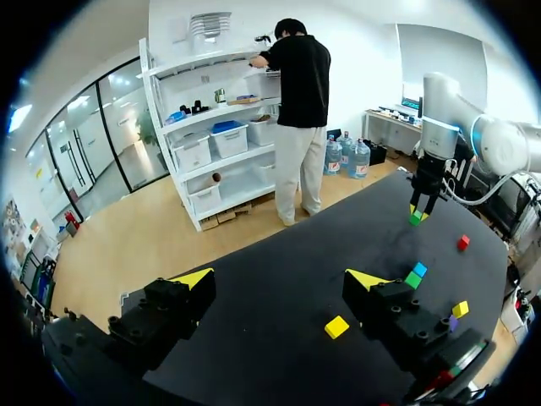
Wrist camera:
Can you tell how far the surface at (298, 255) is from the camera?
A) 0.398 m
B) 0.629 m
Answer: A) 0.398 m
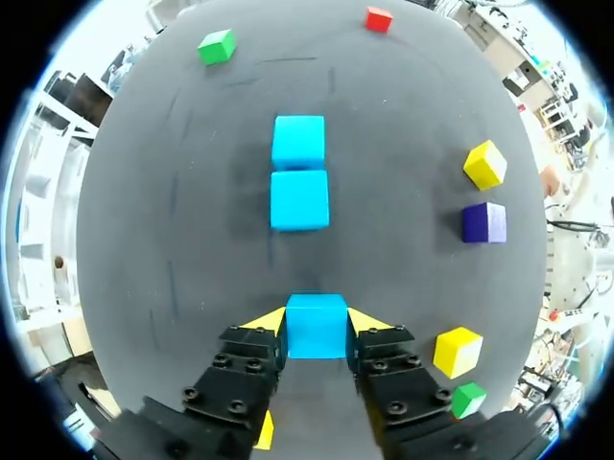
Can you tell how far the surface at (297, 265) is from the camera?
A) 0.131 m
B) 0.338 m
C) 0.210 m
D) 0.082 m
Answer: A) 0.131 m
